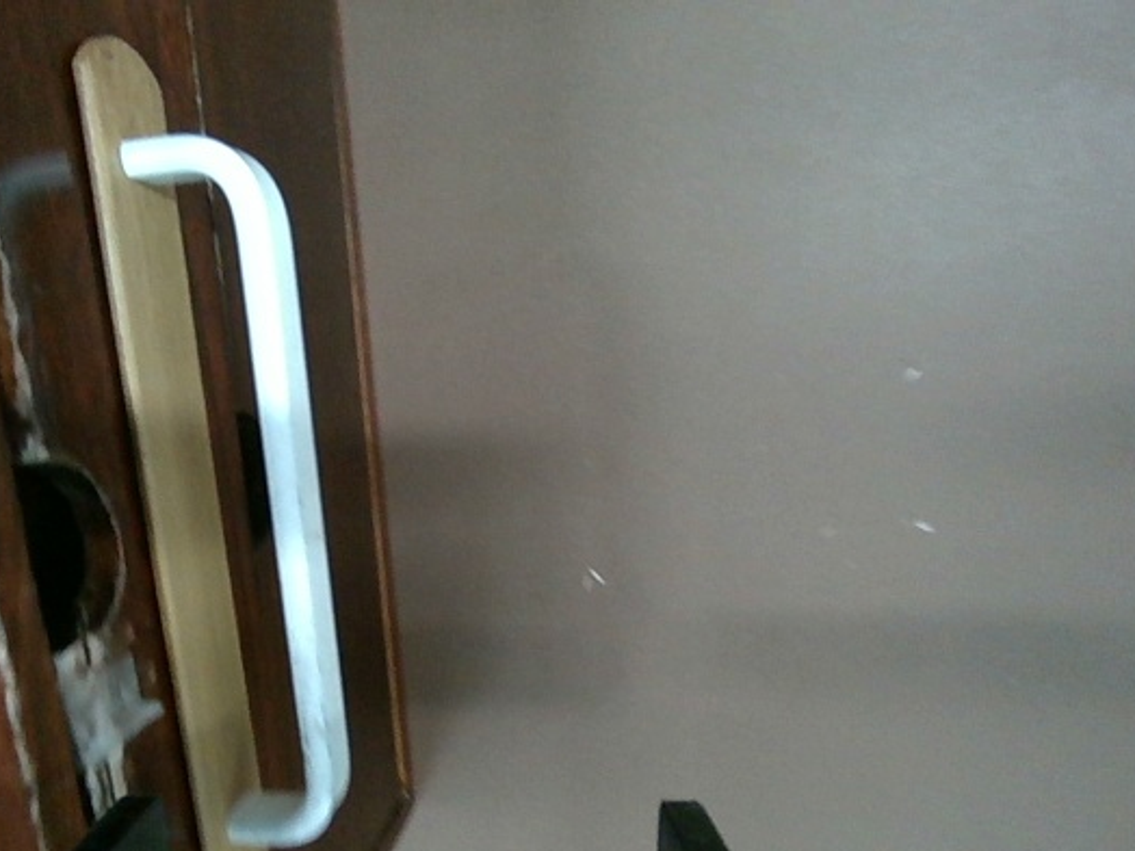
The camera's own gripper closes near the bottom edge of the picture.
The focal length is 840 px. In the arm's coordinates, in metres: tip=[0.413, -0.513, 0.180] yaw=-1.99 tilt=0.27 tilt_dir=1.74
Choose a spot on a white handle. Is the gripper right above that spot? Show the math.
White handle: at (271, 817)
Spot straight below the gripper: (540, 577)
Offset right in the picture ~ -0.046 m
Offset up in the picture ~ -0.018 m
Picture right, in the arm's axes = (cos(yaw), sin(yaw)) = (cos(-1.99), sin(-1.99)) = (-0.407, -0.913)
Picture up, in the arm's axes = (-sin(yaw), cos(yaw)) = (0.913, -0.407)
Move = offset right * picture right + offset up * picture up = -0.046 * (-0.407, -0.913) + (-0.018) * (0.913, -0.407) = (0.002, 0.049) m
New position = tip + move = (0.413, -0.513) + (0.002, 0.049) = (0.415, -0.464) m
Distance to move = sqrt(0.002**2 + 0.049**2) = 0.049 m
Lined up (within 0.02 m)? 0.049 >= 0.02, so no
